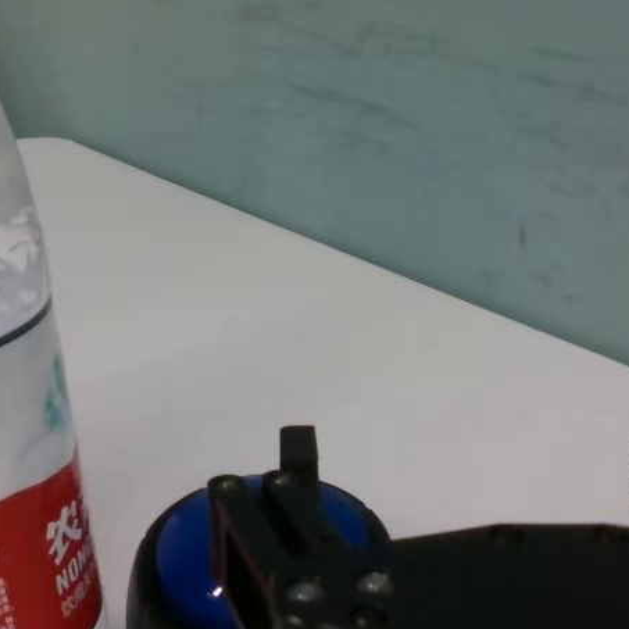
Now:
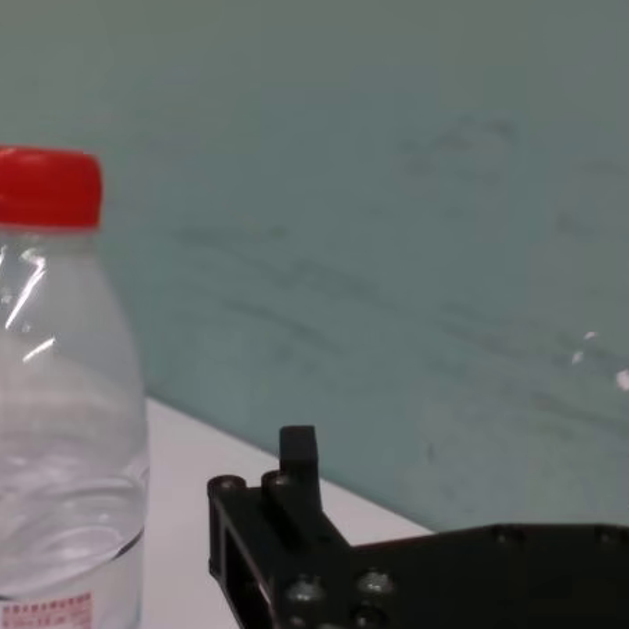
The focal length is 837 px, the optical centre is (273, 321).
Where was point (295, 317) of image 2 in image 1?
[363, 96]
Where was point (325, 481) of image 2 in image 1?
[406, 281]
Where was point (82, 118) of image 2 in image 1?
out of view
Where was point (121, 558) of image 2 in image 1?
out of view
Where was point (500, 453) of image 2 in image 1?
[600, 233]
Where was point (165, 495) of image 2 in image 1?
[227, 303]
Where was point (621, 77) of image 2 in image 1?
out of view
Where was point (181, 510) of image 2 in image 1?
[240, 318]
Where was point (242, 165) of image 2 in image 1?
out of view
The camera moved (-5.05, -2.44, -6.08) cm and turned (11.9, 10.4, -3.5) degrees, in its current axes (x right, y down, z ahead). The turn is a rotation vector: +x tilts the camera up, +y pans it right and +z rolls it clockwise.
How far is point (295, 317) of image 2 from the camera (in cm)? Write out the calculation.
Same point in image 1: (363, 96)
Lens distortion: small
Corrected for the turn = (363, 96) rotated by (-11.9, -10.4, 3.5) degrees = (218, 277)
Shift in x = 218 − 295 = -77 px
Pixels from centre = 218 − 273 = -55 px
Depth = (focal length × move right − pixels from centre × move ahead) / shift = (837 × (-5.05) − (-55) × (-6.08)) / (-77) = (-4226.85 − 334.4) / (-77) = -4561.25 / (-77) = 59.2 cm
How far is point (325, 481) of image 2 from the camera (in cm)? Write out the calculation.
Same point in image 1: (406, 281)
Lens distortion: small
Corrected for the turn = (406, 281) rotated by (-11.9, -10.4, 3.5) degrees = (250, 459)
Shift in x = 250 − 325 = -75 px
Pixels from centre = 250 − 273 = -23 px
Depth = (focal length × move right − pixels from centre × move ahead) / shift = (837 × (-5.05) − (-23) × (-6.08)) / (-75) = (-4226.85 − 139.84) / (-75) = -4366.69 / (-75) = 58.2 cm
